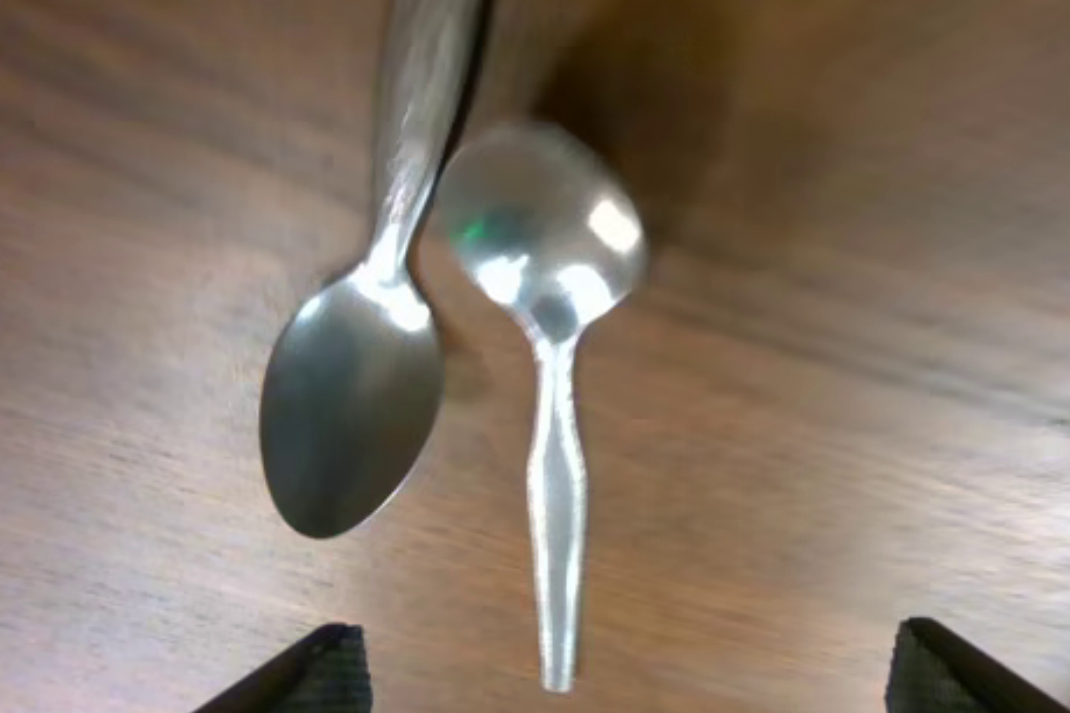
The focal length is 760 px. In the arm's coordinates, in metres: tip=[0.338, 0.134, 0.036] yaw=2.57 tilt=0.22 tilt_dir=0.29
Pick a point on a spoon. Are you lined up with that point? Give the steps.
Spoon: at (535, 215)
Going straight down, the gripper lands at: (668, 438)
Offset right in the picture: about -0.020 m
Offset up in the picture: about 0.043 m
Picture right, in the arm's axes = (cos(yaw), sin(yaw)) = (cos(2.57), sin(2.57)) = (-0.841, 0.541)
Picture up, in the arm's axes = (-sin(yaw), cos(yaw)) = (-0.541, -0.841)
Move = offset right * picture right + offset up * picture up = -0.020 * (-0.841, 0.541) + 0.043 * (-0.541, -0.841) = (-0.006, -0.047) m
Target = tip + move = (0.338, 0.134) + (-0.006, -0.047) = (0.332, 0.087) m
Length of the move = sqrt((-0.006)^2 + (-0.047)^2) = 0.047 m
Lined up (within 0.02 m)? 0.047 >= 0.02, so no
